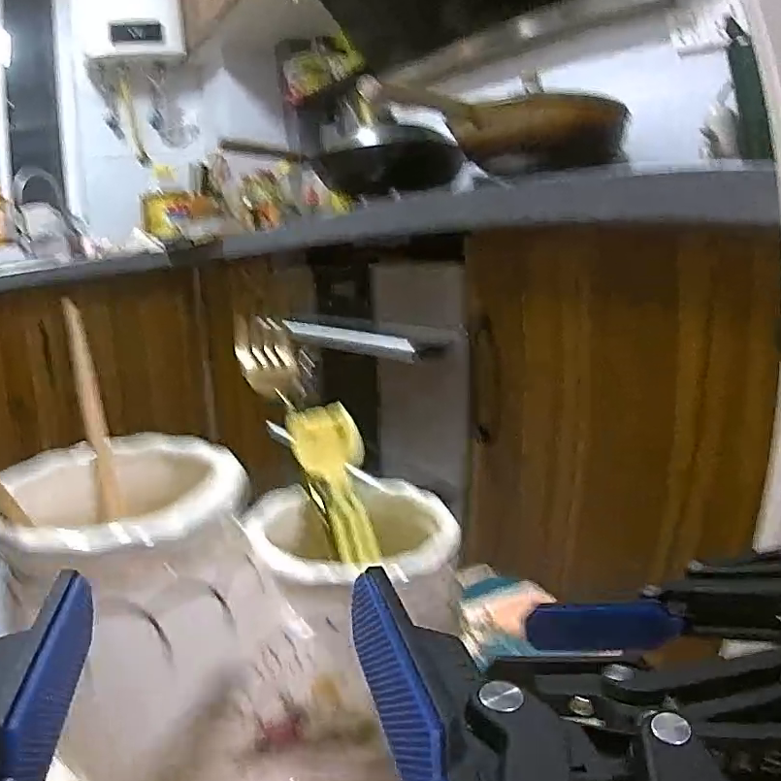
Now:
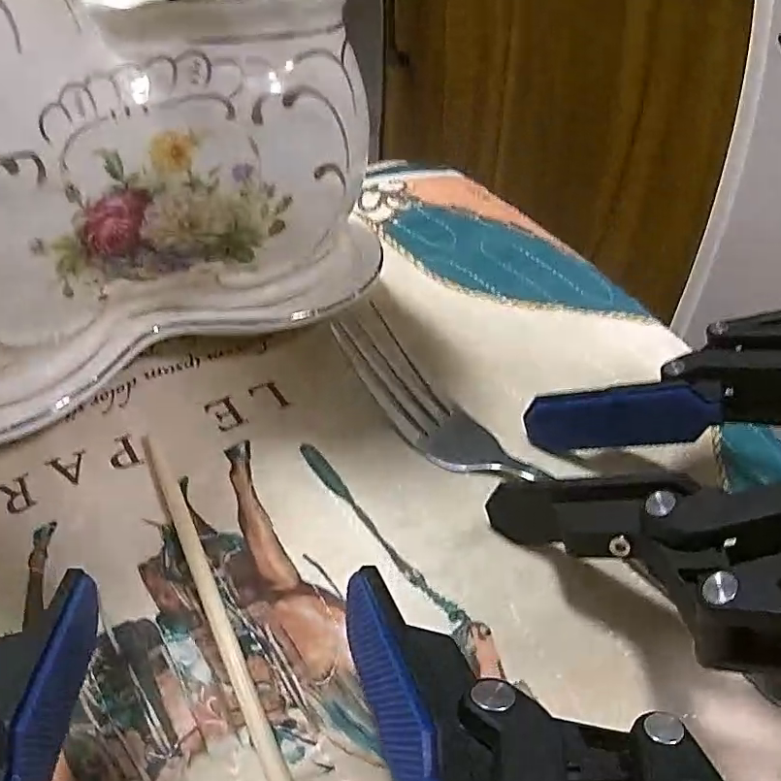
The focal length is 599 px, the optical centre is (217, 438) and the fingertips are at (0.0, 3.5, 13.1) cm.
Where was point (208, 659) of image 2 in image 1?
out of view
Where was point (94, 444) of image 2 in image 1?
out of view
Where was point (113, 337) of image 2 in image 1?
out of view
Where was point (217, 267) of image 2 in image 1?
[347, 746]
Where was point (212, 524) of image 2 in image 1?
out of view
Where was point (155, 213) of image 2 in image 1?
[310, 729]
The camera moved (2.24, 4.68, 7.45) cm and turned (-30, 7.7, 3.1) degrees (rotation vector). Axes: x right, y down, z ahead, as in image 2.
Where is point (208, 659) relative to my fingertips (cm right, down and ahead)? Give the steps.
In image 1: out of view, so can't triangulate
Depth by eye ≈ 12.6 cm
Right of the camera ≈ -0.2 cm
Down from the camera ≈ 4.9 cm
From the fingertips = (right, down, depth) - fingertips = (-0.2, 4.9, 12.6) - (0.0, 3.5, 13.1) = (-0.2, 1.4, -0.5) cm
Between the fingers? maybe
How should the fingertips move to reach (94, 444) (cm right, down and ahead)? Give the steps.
In image 1: out of view, so can't triangulate
Depth by eye ≈ 17.6 cm
Right of the camera = (x - centre x) × depth / focal length = (94 - 217) × 17.6 / 599 = -3.6 cm
Down from the camera = (y - centre y) × depth / focal length = (444 - 438) × 17.6 / 599 = 0.2 cm
From the fingertips = (right, down, depth) - fingertips = (-3.6, 0.2, 17.6) - (0.0, 3.5, 13.1) = (-3.6, -3.3, 4.5) cm
Between the fingers? no
